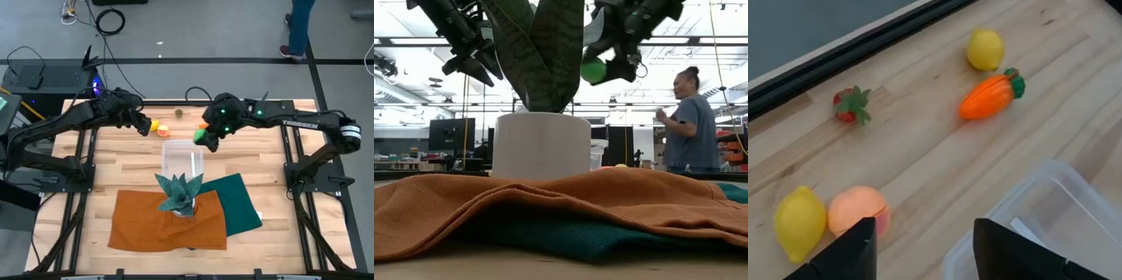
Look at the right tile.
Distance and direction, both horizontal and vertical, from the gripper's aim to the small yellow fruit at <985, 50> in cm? Right by 9.4cm, up by 5.4cm.
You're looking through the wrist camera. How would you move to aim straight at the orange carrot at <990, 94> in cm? Right by 9.3cm, up by 0.9cm.
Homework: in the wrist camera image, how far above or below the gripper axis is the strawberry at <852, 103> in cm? Up by 0.5cm.
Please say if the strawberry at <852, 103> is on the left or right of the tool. Left.
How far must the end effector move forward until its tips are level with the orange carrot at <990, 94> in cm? 29.4cm.
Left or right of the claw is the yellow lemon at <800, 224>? Left.
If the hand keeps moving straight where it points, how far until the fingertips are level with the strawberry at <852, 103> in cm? 25.4cm.
